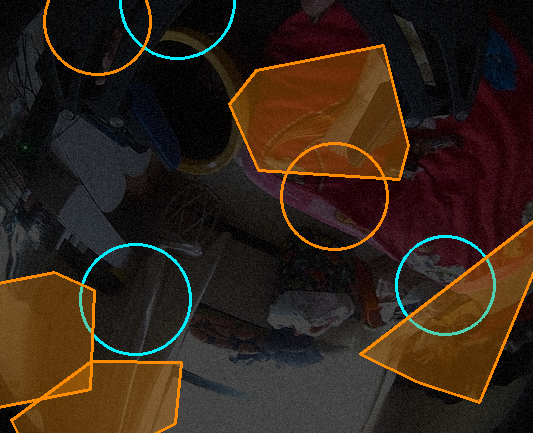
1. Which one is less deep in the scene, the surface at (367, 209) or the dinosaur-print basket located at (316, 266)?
The surface at (367, 209)
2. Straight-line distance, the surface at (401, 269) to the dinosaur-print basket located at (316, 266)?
59 cm
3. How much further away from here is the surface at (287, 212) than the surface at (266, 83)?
101 cm
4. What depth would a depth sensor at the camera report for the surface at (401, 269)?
108 cm
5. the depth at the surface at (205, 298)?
127 cm
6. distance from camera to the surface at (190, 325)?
117 cm
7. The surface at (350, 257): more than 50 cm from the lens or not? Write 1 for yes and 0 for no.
1
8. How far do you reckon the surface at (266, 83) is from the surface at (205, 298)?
132 cm
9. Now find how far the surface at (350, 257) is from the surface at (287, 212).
51 cm
